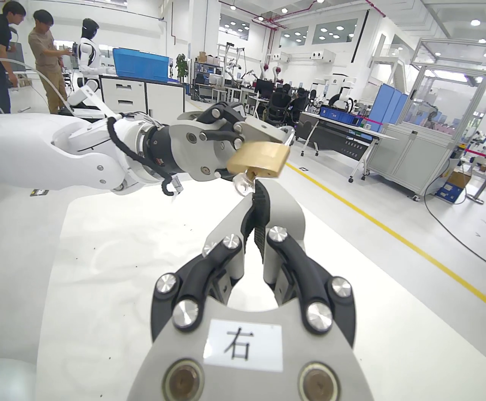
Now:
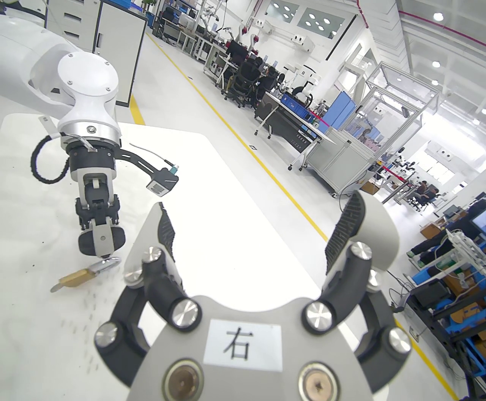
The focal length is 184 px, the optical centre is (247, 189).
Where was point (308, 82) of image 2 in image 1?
[343, 88]
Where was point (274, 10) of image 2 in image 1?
[286, 40]
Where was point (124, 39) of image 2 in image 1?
[167, 109]
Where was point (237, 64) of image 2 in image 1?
[267, 97]
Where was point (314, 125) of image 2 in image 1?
[366, 127]
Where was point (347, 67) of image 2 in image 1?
[377, 60]
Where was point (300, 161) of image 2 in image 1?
[360, 170]
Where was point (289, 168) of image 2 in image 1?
[350, 181]
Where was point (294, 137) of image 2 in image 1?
[345, 146]
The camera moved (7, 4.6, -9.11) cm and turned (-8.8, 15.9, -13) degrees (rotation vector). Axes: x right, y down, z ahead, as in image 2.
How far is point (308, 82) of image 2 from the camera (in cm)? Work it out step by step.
Match in image 1: (343, 88)
Lens distortion: small
Without the rotation = (343, 88) rotated by (8.8, -15.9, 13) degrees = (312, 81)
Parallax in x = 312 - 308 = 4 px, too small to triangulate
Depth by eye: about 408.5 cm
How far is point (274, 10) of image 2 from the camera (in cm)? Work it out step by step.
Match in image 1: (286, 40)
Lens distortion: too large to triangulate
Depth by eye: about 563.7 cm
